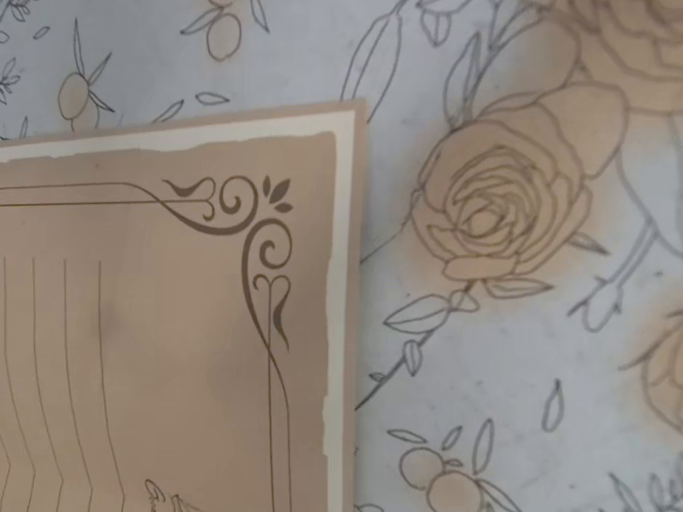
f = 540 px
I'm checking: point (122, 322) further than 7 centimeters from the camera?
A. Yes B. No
A

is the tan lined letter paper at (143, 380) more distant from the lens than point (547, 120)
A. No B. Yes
B

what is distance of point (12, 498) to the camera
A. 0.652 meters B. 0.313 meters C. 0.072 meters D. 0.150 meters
D

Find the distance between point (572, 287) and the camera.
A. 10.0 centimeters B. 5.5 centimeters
A

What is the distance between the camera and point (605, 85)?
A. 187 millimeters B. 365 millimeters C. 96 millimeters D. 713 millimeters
C

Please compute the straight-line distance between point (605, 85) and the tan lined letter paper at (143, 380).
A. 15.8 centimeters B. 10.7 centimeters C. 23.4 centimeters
B

